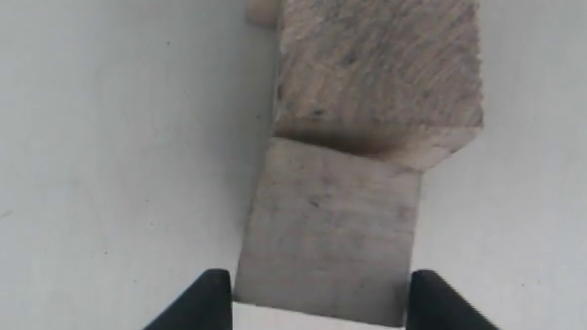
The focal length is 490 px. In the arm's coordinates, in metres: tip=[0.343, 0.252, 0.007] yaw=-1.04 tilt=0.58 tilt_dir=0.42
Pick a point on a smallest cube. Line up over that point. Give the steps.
Smallest cube: at (329, 249)
Spot straight below the gripper: (315, 299)
Gap right in the picture: about 0.002 m
Gap up in the picture: about 0.012 m
Picture right, in the arm's axes = (cos(yaw), sin(yaw)) = (cos(-1.04), sin(-1.04)) = (0.506, -0.862)
Picture up, in the arm's axes = (-sin(yaw), cos(yaw)) = (0.862, 0.506)
Move = gap right * picture right + gap up * picture up = 0.002 * (0.506, -0.862) + 0.012 * (0.862, 0.506) = (0.011, 0.004) m
New position = tip + move = (0.343, 0.252) + (0.011, 0.004) = (0.354, 0.256) m
Distance to move = sqrt(0.011^2 + 0.004^2) = 0.012 m
Already lined up (within 0.02 m)? 0.012 < 0.02, so yes
